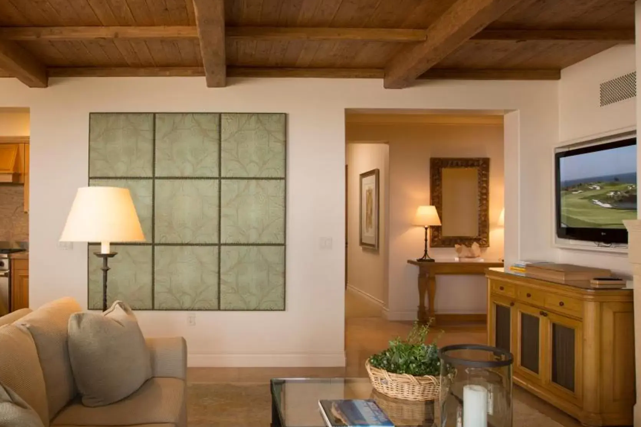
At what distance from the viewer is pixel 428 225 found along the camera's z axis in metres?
6.67

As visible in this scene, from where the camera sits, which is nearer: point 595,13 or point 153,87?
point 595,13

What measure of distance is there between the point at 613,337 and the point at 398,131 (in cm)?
396

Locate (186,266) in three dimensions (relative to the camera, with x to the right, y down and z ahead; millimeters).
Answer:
(-1167, 457, 4691)

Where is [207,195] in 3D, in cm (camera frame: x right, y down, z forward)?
(-99, -15, 473)

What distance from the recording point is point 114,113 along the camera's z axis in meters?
4.63

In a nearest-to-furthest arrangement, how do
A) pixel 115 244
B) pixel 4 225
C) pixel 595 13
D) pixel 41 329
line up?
pixel 41 329, pixel 595 13, pixel 115 244, pixel 4 225

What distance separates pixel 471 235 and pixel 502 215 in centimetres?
48

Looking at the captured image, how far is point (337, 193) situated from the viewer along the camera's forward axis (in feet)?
16.0

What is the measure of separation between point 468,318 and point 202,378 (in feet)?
12.2

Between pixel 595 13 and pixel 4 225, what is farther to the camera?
pixel 4 225

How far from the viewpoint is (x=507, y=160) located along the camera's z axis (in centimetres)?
527

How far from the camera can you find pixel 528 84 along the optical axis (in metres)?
5.09

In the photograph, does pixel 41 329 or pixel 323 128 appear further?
pixel 323 128

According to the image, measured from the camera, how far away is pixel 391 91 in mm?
4959

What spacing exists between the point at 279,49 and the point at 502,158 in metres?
3.96

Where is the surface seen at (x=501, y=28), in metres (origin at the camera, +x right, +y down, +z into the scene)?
(1.16, -1.22, 3.92)

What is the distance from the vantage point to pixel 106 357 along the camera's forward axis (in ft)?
7.52

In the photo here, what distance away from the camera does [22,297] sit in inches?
224

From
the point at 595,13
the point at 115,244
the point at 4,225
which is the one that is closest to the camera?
the point at 595,13

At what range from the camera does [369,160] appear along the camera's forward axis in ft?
27.5

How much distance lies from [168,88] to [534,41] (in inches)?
112

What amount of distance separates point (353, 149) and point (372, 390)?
704 cm
